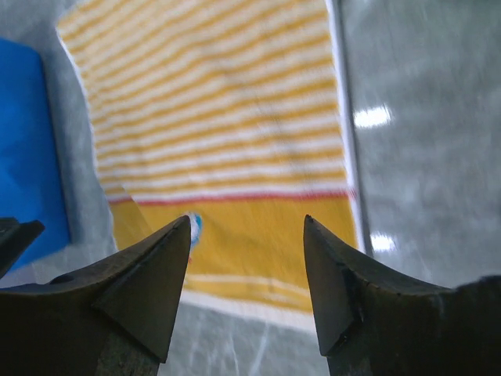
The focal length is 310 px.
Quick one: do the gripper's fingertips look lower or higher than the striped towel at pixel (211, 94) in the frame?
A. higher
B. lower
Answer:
B. lower
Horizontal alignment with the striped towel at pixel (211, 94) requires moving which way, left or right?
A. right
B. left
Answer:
B. left
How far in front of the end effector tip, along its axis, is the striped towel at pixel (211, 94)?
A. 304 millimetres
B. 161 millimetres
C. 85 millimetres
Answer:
B. 161 millimetres
